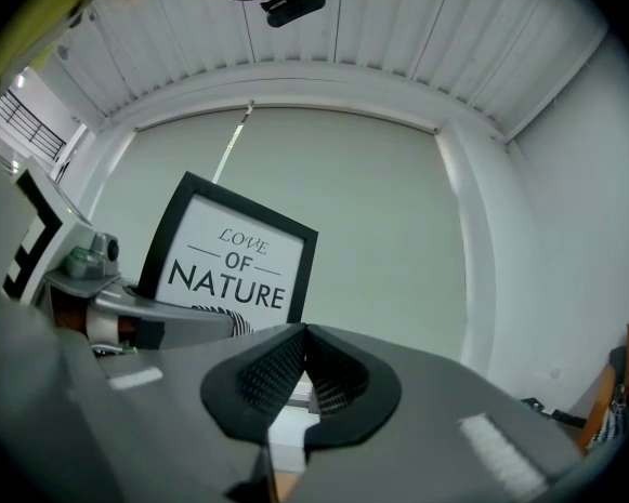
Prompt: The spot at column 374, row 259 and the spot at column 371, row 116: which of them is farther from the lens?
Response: Of the pair the spot at column 374, row 259 and the spot at column 371, row 116, the one farther out is the spot at column 371, row 116.

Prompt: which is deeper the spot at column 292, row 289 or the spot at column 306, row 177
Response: Comparing how far the spot at column 292, row 289 and the spot at column 306, row 177 are from the camera, the farther is the spot at column 306, row 177.

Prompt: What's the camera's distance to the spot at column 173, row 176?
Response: In camera coordinates, the spot at column 173, row 176 has a depth of 91.1cm.

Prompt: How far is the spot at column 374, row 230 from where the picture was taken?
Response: The scene depth at the spot at column 374, row 230 is 86.9cm.

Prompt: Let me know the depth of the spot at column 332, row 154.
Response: In this image, the depth of the spot at column 332, row 154 is roughly 97.6cm.

